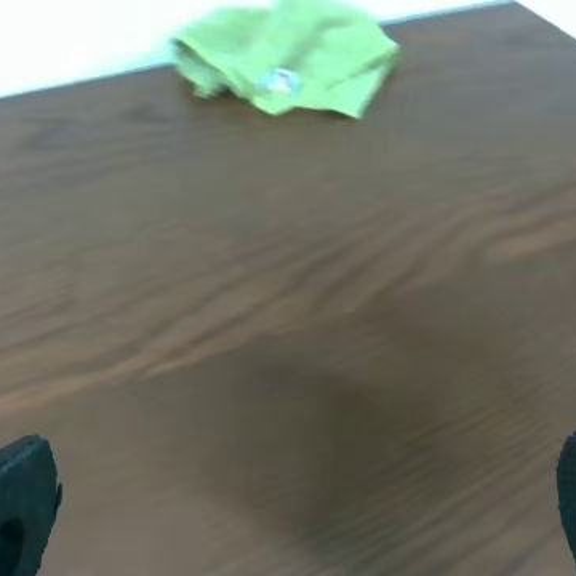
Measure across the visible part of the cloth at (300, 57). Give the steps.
Actual size ≈ 20.6 cm
Endpoints: (173, 52), (393, 61)
Size in the image = √((393 - 173)² + (61 - 52)²) = 220 px
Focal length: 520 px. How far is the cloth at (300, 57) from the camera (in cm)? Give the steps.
Distance = focal length · actual size / size in the image = 520 · 20.6 / 220 = 48.7 cm
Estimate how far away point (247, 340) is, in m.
0.30
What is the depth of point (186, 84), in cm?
48.6
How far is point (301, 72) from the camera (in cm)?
45.7
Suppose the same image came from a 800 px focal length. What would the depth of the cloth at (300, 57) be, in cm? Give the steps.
Distance = focal length · actual size / size in the image = 800 · 20.6 / 220 = 74.9 cm
